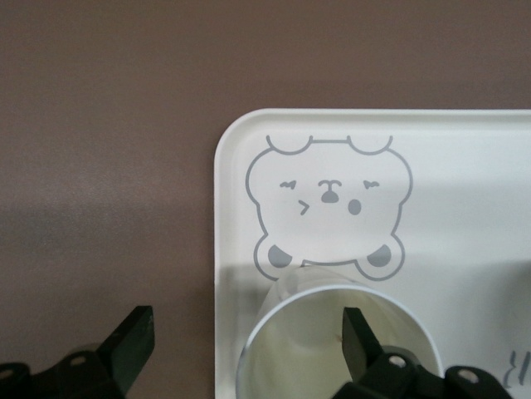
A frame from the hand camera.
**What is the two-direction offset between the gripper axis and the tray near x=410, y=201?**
To line the gripper up with the tray near x=410, y=201 in its own frame, it should move 10cm to the right and 6cm up.

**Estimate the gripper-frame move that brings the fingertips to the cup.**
3cm to the right, 3cm down and 3cm forward, gripper frame.

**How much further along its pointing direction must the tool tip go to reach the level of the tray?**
Approximately 4cm.

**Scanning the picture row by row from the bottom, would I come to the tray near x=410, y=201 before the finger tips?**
No.

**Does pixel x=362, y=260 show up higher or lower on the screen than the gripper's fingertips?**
Pixel x=362, y=260 is higher in the shot.

